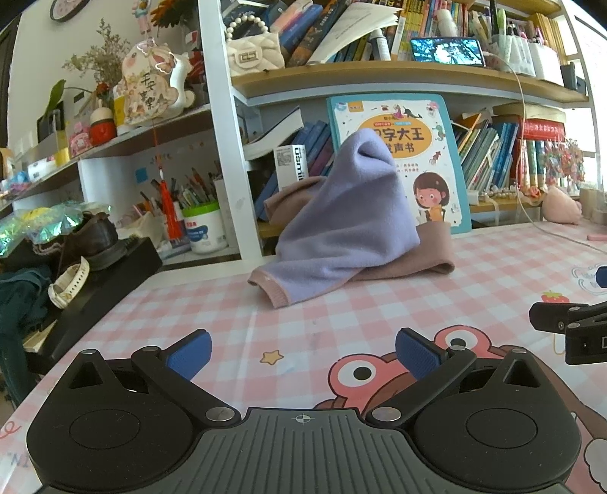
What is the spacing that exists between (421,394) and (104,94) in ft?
2.371

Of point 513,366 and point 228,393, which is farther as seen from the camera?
point 228,393

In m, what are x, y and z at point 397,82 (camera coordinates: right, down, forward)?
(0.200, -0.385, 0.499)

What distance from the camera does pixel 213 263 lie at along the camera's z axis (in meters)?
0.545

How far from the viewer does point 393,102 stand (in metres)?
0.465

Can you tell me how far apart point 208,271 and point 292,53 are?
44.6 cm

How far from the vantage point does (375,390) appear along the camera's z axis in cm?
18.6

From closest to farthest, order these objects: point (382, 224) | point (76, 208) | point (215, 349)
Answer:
point (215, 349)
point (382, 224)
point (76, 208)

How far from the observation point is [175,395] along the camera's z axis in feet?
0.209

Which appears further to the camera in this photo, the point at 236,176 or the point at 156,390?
the point at 236,176

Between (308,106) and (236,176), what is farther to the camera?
(308,106)

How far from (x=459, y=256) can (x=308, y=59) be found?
439 millimetres

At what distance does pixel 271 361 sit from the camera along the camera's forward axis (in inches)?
9.24

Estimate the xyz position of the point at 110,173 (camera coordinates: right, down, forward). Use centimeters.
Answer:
(-54.2, -24.7, 63.1)

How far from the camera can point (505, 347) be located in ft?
0.620

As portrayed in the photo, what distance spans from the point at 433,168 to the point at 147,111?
0.532 meters

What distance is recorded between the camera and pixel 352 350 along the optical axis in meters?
0.233

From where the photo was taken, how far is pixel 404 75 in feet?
1.491

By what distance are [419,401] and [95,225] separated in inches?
19.34

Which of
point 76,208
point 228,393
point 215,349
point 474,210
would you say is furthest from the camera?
point 474,210

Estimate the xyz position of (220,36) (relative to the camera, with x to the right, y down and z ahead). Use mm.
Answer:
(-142, -381, 353)

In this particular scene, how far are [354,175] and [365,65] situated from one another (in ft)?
0.861

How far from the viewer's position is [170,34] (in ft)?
1.307
